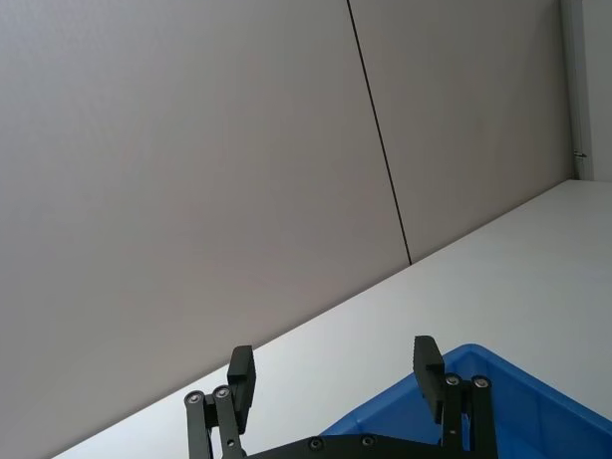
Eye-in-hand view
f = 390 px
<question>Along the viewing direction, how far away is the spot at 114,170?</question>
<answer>44.7 cm</answer>
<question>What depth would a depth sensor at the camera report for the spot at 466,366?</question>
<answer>32.4 cm</answer>
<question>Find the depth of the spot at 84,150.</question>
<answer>43.1 cm</answer>
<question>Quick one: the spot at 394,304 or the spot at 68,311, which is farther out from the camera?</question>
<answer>the spot at 394,304</answer>
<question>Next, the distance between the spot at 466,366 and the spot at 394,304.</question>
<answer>23.3 cm</answer>
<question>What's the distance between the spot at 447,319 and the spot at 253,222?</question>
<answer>27.8 cm</answer>
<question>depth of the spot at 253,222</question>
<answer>52.9 cm</answer>
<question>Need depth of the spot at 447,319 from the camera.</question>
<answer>49.0 cm</answer>
